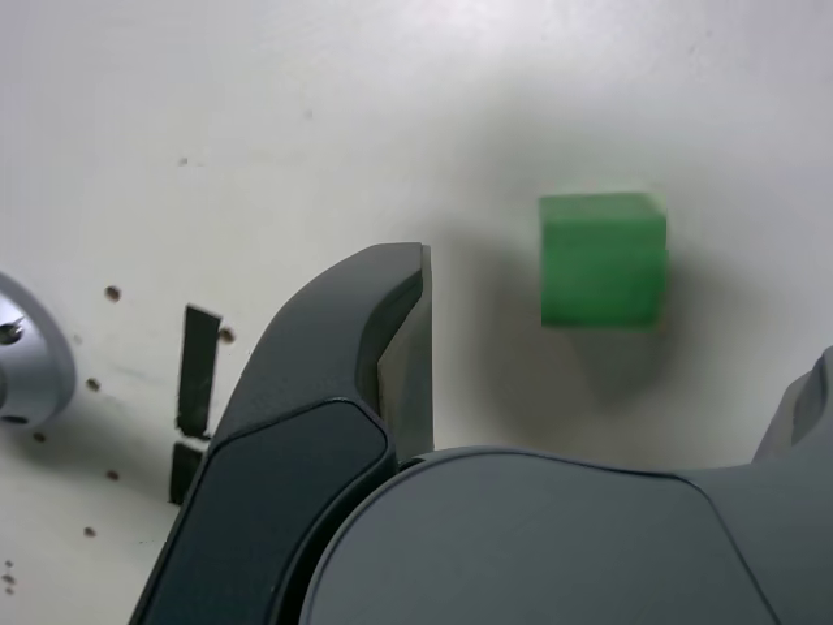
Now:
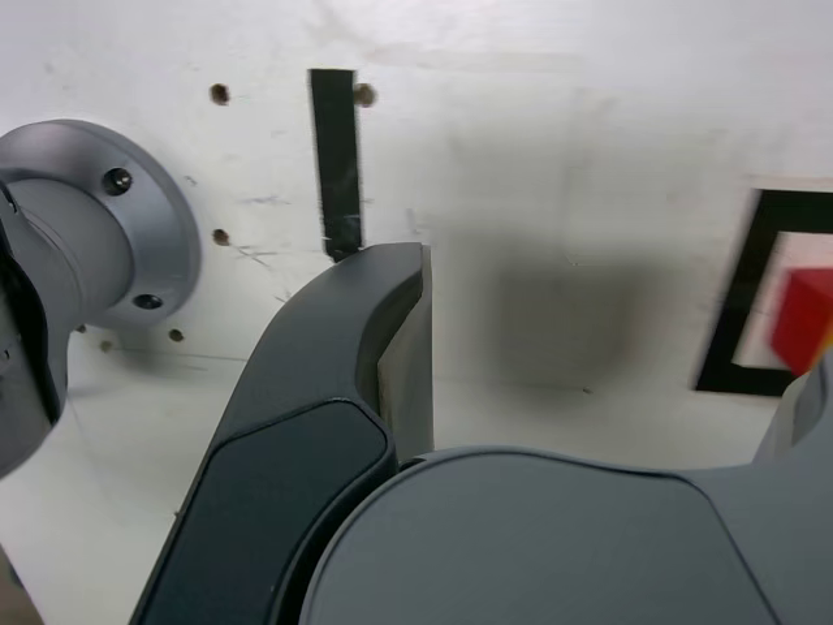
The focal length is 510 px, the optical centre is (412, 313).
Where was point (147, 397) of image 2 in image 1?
[2, 471]
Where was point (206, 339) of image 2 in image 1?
[64, 447]
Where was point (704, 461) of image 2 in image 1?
out of view
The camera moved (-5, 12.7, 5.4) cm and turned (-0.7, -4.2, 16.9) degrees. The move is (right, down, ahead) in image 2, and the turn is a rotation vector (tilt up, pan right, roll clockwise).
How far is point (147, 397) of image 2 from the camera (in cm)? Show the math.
Match in image 1: (2, 471)
Lens distortion: small
With the camera's turn undone = (2, 471) rotated by (0.7, 4.2, -16.9) degrees = (119, 557)
Disparity in y = 557 - 397 = 160 px
Pixels from centre = 557 - 313 = 244 px
Depth = (focal length * move down - pixels from centre * move ahead) / disparity = (510 * 12.7 - 244 * 5.4) / 160 = (6477 - 1317.6) / 160 = 5159.4 / 160 = 32.2 cm
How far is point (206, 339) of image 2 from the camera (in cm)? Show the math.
Match in image 1: (64, 447)
Lens distortion: small
With the camera's turn undone = (64, 447) rotated by (0.7, 4.2, -16.9) degrees = (167, 521)
Disparity in y = 521 - 339 = 182 px
Pixels from centre = 521 - 313 = 208 px
Depth = (focal length * move down - pixels from centre * move ahead) / disparity = (510 * 12.7 - 208 * 5.4) / 182 = (6477 - 1123.2) / 182 = 5353.8 / 182 = 29.4 cm
